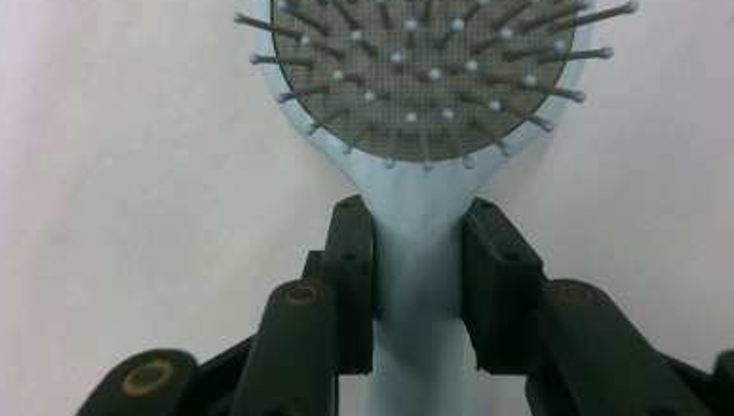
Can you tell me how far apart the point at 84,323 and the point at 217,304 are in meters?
0.046

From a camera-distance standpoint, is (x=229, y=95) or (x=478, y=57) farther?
(x=229, y=95)

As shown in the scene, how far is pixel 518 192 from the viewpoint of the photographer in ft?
0.385

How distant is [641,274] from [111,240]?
161 millimetres

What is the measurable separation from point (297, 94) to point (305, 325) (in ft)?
0.154

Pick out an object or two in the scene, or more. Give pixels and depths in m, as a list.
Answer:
- blue handle (417,285): 0.090 m

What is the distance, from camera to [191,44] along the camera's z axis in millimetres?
120

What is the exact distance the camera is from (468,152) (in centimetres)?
8.7

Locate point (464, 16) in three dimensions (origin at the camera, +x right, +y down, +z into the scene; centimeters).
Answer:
(1.9, -3.7, 7.9)

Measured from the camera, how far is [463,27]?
7.9cm

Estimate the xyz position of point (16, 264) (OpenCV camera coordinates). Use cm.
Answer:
(-11.3, 1.8, 13.5)

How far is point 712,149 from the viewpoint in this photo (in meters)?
0.111

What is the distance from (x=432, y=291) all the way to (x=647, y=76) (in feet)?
0.279

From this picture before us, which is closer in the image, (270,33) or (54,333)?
(270,33)

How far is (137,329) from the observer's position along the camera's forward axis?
13.4cm

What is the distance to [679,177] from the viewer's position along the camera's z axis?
113 mm

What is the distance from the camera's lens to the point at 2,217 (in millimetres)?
133

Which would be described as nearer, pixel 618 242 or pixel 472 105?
pixel 472 105
